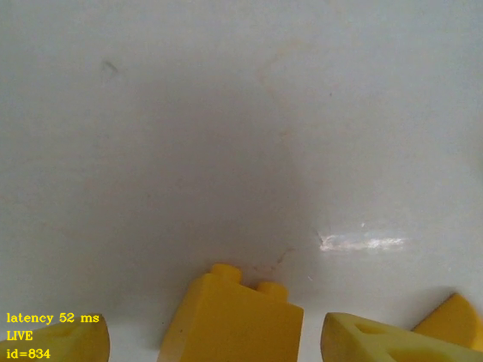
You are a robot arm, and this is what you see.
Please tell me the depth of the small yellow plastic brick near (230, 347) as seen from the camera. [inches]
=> 3.4 in
